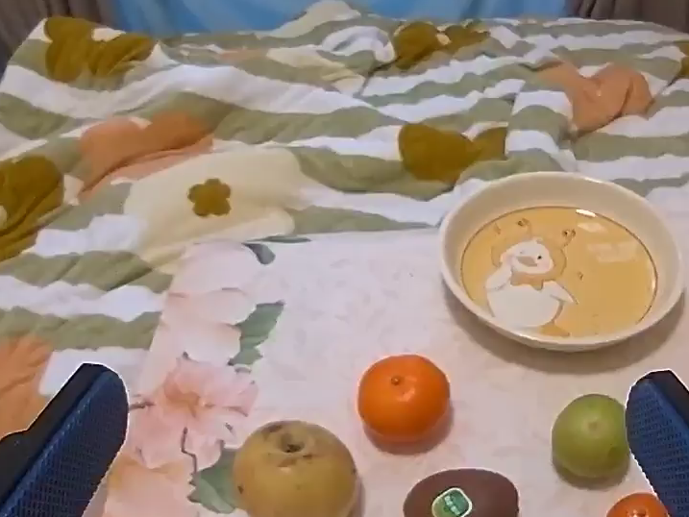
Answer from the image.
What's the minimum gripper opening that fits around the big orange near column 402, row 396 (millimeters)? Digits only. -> 57
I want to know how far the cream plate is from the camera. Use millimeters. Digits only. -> 477
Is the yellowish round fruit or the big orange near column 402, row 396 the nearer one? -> yellowish round fruit
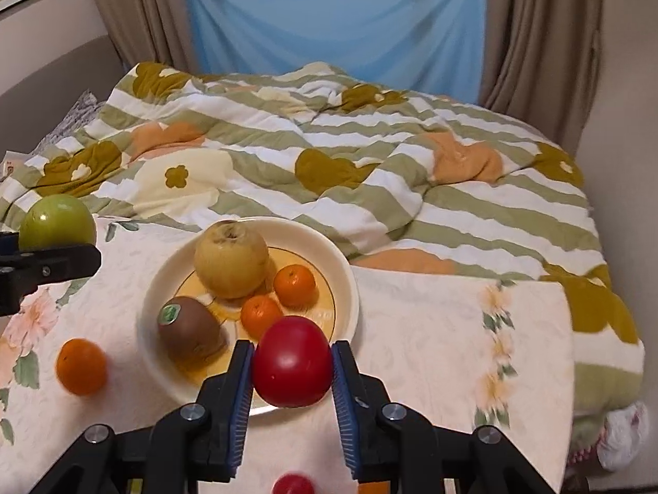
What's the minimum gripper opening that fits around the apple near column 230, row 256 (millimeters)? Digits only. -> 68
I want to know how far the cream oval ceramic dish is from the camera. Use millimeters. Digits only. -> 328
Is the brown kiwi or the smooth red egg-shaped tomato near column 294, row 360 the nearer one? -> smooth red egg-shaped tomato
